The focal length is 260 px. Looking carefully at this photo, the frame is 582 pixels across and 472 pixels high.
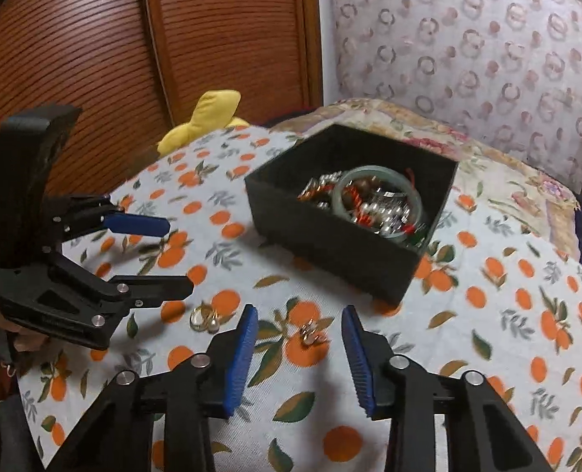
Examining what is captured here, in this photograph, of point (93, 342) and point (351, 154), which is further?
point (351, 154)

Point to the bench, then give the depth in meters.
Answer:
(510, 343), 0.120 meters

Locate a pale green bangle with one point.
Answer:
(378, 199)

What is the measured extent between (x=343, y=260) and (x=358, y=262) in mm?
11

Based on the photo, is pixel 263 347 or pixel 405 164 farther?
pixel 405 164

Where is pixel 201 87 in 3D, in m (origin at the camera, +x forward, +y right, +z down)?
(0.755, -0.315, -0.522)

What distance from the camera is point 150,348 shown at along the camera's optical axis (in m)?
0.15

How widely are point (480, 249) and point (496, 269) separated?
0.02 m

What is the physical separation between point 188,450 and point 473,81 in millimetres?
2082

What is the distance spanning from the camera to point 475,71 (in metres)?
1.15

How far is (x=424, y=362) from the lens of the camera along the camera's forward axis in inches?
5.01

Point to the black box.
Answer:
(345, 235)

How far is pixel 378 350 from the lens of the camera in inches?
3.32

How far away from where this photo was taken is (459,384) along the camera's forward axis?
61 mm

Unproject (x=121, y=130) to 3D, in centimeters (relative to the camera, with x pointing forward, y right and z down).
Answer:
(63.4, -53.6, -33.9)

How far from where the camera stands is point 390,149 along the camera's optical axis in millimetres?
217

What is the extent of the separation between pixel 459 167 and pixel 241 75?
905mm

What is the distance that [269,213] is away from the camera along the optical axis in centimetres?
18.3

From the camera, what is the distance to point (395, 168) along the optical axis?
22.3 centimetres

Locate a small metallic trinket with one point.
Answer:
[312, 331]

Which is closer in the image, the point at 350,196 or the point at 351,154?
the point at 350,196
